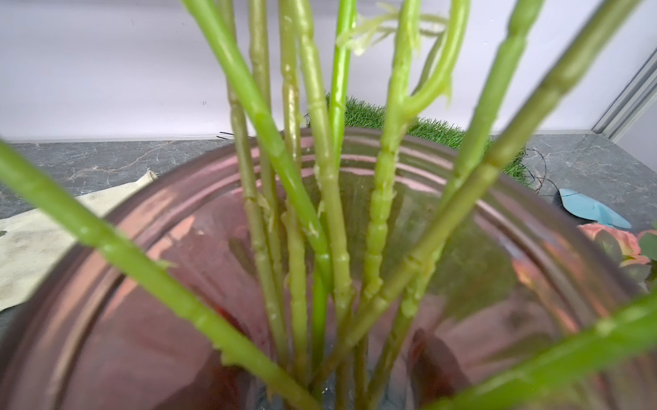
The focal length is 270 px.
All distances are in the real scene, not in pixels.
Straight-line distance, the point at [637, 37] to the point at [114, 34]: 84 cm.
The Euclidean distance from the point at [99, 67] to the point at [8, 38] measures 9 cm.
The straight-line distance between the point at [85, 104] and the point at [132, 127] is 6 cm.
Of the point at [637, 37] and the point at [85, 104], the one nearer the lens is the point at [85, 104].
Comparing the point at [59, 166] with the point at [132, 127], the object at greater depth is the point at [132, 127].
By my estimate, the point at [8, 38] is 32 cm from the camera.
Measured from the camera, the point at [99, 67] is 36 cm away.
By my estimate, the point at [114, 34] is 34 cm from the camera.
